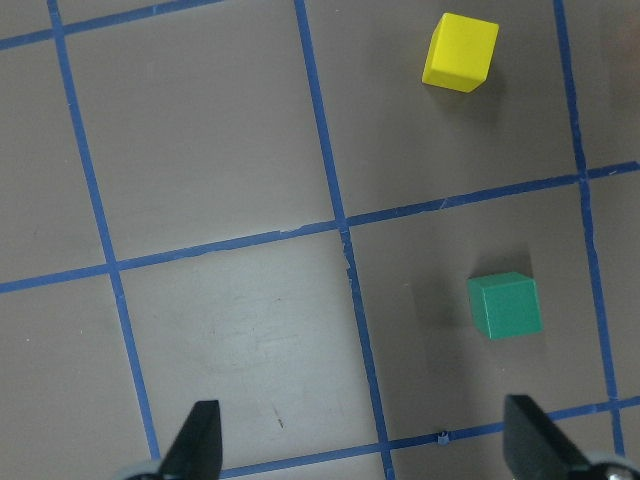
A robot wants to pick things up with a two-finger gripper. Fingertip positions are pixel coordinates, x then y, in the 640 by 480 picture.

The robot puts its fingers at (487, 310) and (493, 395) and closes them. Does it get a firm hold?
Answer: No

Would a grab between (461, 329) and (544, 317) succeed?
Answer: Yes

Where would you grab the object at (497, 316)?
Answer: [[496, 258], [506, 345]]

